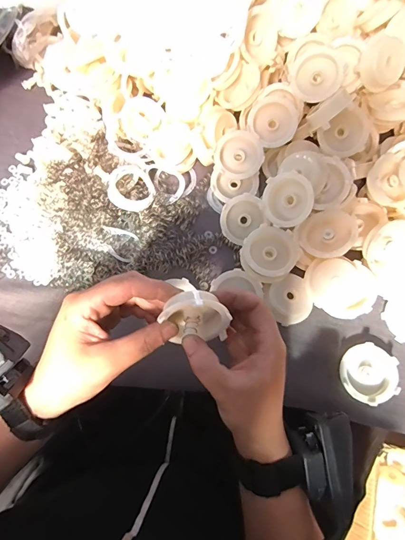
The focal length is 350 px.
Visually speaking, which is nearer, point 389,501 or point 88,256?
point 88,256

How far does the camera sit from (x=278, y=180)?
35.8 centimetres

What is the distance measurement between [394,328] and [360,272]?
7.3cm

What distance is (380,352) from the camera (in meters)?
0.34

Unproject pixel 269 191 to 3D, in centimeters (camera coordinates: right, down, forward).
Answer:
(7.1, -8.2, 36.4)

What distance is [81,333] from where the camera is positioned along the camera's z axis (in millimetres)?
233

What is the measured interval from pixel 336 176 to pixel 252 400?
0.823 feet

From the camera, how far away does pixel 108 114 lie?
408 mm

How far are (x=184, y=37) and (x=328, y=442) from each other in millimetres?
420

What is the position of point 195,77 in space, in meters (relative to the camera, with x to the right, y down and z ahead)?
(-0.008, -0.214, 0.384)

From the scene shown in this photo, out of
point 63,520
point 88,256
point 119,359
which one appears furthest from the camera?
point 88,256

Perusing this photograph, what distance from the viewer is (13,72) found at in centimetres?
47.6

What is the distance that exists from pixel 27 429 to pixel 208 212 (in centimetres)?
27.6

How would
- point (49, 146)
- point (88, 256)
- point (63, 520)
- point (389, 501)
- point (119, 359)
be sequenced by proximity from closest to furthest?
point (119, 359)
point (63, 520)
point (88, 256)
point (49, 146)
point (389, 501)

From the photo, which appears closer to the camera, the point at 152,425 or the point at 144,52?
the point at 144,52

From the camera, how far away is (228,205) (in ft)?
1.22

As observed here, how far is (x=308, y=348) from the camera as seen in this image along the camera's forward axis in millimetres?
356

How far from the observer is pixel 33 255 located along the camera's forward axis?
395 millimetres

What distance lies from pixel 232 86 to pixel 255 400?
347 millimetres

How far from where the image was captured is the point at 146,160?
414mm

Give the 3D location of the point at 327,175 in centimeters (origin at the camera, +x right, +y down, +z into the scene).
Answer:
(13.1, -9.9, 36.2)

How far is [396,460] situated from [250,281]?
2.034 ft

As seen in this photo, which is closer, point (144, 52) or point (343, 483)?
point (343, 483)
